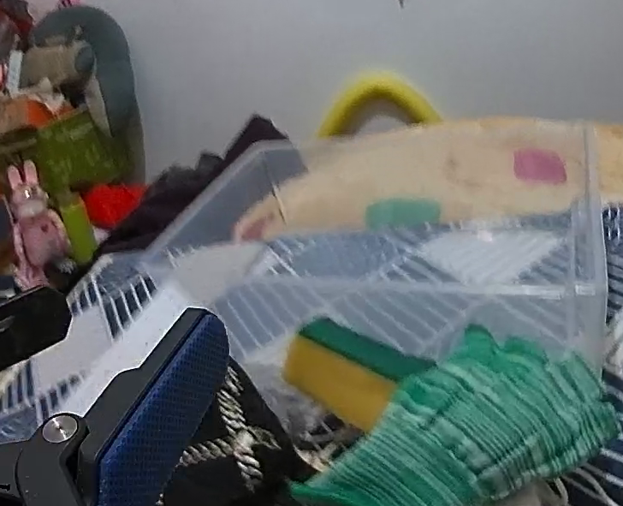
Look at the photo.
Input: How much distance lies between the point at (461, 83) and the point at (224, 28), point to point in meters? Just the number.
Output: 0.81
Input: Is the camera closer to the point at (246, 304) than to the point at (31, 24)? Yes or no?
Output: Yes.
Input: Can you tell me which is farther away, the point at (566, 94) or the point at (286, 473)?
Output: point at (566, 94)
Input: Please tell me the depth of the point at (224, 28) as seen from the camera. I need it in meters. Just the number.
Output: 1.65
Input: If I'm looking through this camera, how far away is the point at (324, 320) in meters? Just the number.
Output: 0.25
Input: How far is the point at (566, 94) away from the point at (31, 24) in meters? Just the number.
Output: 2.00
Input: depth from camera for the point at (461, 83)
I need it in meters. Just the number.
Output: 1.54
